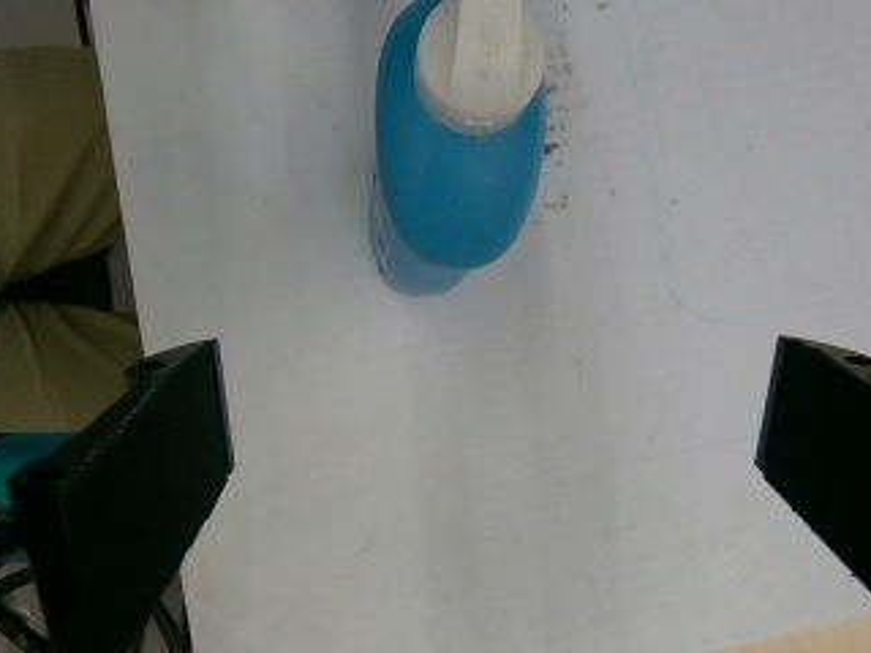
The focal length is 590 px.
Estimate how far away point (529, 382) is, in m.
0.339
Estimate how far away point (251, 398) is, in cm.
32.3
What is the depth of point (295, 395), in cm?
32.5
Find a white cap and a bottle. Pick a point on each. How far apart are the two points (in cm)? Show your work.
White cap: pixel (480, 42), depth: about 13.9 cm
Bottle: pixel (461, 102), depth: about 14.7 cm
Offset in the image plane: about 1.2 cm
Depth offset = 14.7 - 13.9 = 0.8 cm
Distance = sqrt(offset in the image plane^2 + depth offset^2) = sqrt(1.2^2 + 0.8^2) = 1.4 cm
